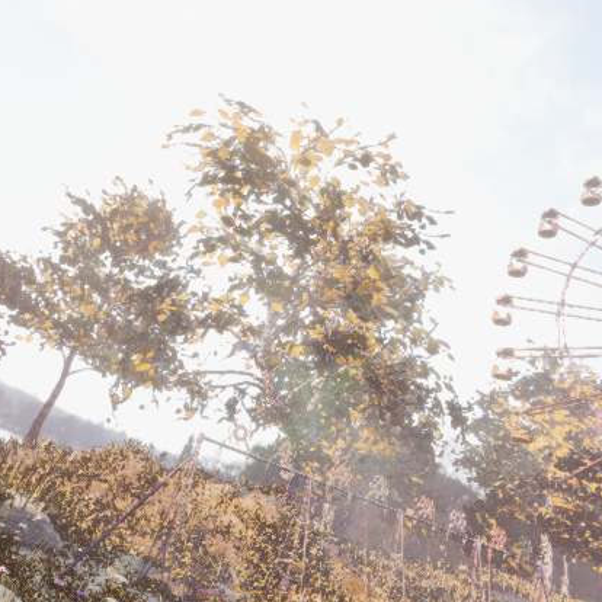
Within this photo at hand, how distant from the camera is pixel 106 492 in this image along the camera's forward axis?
29.1 meters

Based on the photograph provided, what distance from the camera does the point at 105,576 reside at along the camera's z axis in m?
17.6

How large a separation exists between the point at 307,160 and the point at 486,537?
50313 mm

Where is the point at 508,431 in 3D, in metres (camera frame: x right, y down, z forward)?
(34.52, 22.06, 85.96)

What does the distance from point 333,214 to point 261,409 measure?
19385mm

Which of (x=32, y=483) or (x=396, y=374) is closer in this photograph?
(x=32, y=483)

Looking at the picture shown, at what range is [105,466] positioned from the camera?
31.9 m

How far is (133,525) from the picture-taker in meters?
26.9

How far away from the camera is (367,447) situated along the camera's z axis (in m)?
63.9

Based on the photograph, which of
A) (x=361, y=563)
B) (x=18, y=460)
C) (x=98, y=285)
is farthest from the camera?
(x=98, y=285)

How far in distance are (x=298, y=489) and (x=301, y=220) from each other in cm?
2348

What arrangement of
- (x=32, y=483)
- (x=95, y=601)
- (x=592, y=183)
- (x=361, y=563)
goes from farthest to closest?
(x=592, y=183), (x=361, y=563), (x=32, y=483), (x=95, y=601)

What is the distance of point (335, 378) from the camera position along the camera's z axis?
39.1 meters

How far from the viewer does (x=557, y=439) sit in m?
86.3

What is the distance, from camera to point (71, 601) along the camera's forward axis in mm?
13566

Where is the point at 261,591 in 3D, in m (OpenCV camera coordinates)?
(-2.24, 14.72, 24.07)

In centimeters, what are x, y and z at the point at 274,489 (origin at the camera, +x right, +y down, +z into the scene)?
(-247, 1501, 3779)

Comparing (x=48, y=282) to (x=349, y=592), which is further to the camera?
(x=48, y=282)

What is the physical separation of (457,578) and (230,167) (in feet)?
193

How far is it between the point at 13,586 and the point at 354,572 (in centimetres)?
2425

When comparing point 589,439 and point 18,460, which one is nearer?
point 18,460

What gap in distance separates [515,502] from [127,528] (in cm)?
4435

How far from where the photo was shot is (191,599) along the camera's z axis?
721 inches
